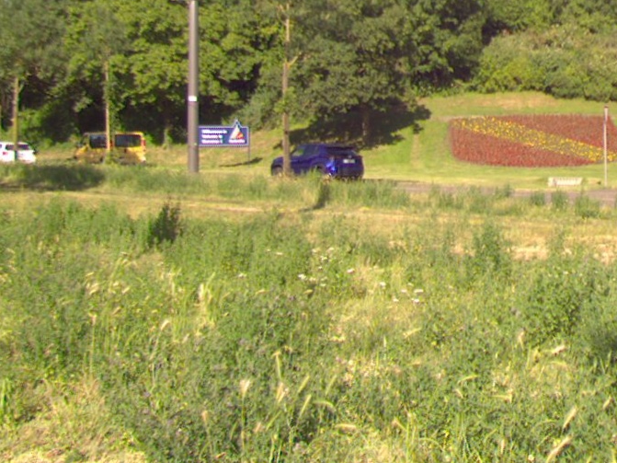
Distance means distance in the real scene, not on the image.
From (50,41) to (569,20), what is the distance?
3205cm

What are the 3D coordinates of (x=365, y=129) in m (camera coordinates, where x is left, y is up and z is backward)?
(-2.91, 5.06, -47.23)

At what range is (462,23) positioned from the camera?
5203 cm

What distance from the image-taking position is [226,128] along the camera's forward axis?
57.3 meters

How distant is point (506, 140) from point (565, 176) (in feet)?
23.8

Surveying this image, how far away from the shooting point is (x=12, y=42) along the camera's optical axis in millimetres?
39545

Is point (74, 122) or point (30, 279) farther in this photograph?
point (74, 122)

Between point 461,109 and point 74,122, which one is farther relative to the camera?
point 74,122

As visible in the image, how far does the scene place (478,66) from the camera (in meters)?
52.5

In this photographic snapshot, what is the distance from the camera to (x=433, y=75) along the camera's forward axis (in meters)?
53.4

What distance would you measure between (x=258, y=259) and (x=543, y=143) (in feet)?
131

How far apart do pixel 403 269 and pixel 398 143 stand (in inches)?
1504

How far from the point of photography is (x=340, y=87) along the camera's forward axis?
43300 mm

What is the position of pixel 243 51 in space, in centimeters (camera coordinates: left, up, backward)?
(382, 1056, -5627)

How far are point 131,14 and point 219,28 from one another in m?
4.92

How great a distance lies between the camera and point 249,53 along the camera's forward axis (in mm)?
56373

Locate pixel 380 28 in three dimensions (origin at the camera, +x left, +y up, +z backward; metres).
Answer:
(-3.34, 9.36, -43.30)

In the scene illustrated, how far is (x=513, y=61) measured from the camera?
52.7m

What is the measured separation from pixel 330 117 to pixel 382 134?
624 cm

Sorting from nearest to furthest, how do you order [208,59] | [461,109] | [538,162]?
[538,162]
[461,109]
[208,59]

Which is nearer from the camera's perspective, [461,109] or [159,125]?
[461,109]

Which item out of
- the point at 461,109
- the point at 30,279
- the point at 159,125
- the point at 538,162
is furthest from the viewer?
the point at 159,125

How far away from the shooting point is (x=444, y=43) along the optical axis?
51.6m
